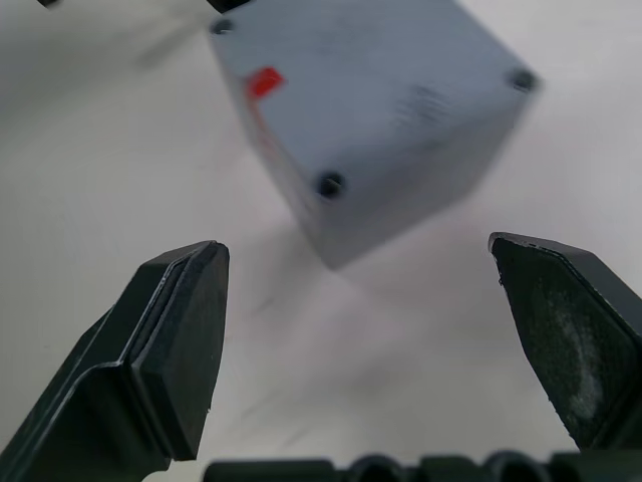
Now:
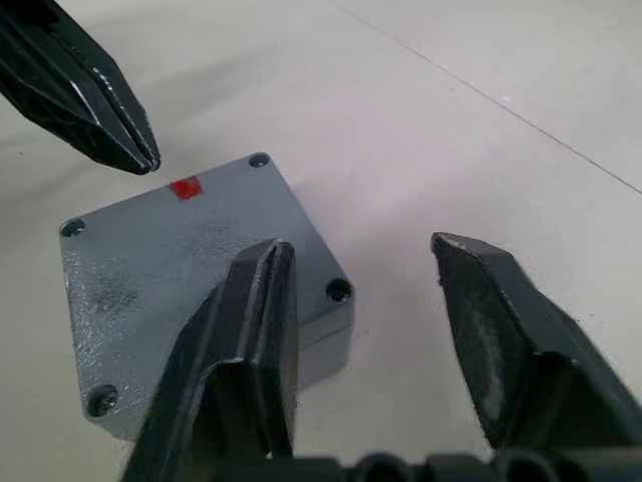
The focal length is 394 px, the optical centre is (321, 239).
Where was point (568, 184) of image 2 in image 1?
out of view
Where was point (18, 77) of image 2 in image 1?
out of view
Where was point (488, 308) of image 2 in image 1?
on the gripper
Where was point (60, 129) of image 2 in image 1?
out of view
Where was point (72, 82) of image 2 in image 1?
out of view
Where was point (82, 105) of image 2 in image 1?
out of view
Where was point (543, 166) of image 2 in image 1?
out of view
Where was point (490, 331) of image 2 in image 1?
on the gripper
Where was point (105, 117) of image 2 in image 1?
out of view
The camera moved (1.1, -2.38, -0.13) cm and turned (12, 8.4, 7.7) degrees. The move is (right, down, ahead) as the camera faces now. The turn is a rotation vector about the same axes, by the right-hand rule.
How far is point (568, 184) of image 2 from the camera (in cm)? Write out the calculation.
In image 1: out of view, so can't triangulate
Estimated depth ≈ 20.7 cm
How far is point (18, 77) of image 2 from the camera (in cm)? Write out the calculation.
In image 1: out of view, so can't triangulate
Estimated depth ≈ 11.7 cm
